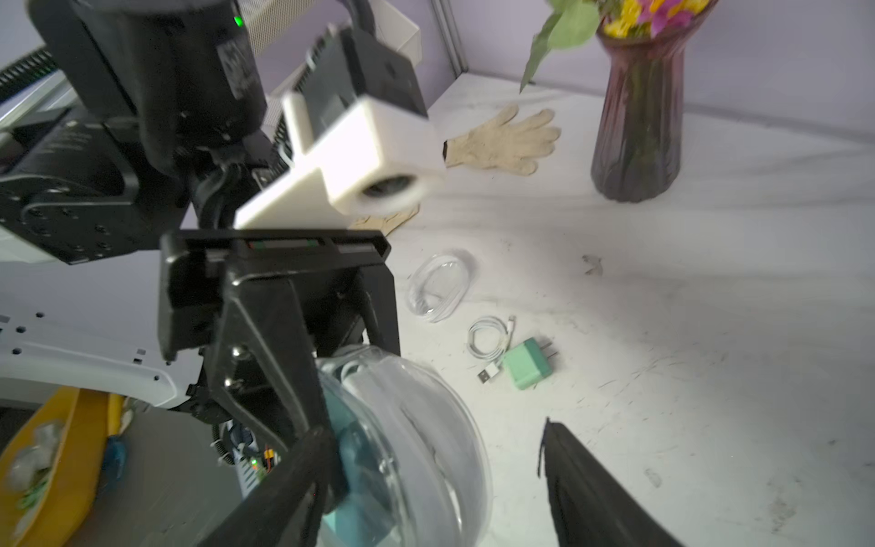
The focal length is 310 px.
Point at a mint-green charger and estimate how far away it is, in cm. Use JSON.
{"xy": [525, 365], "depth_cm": 35.6}
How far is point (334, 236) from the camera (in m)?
0.154
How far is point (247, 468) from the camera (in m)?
0.470
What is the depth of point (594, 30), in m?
0.288
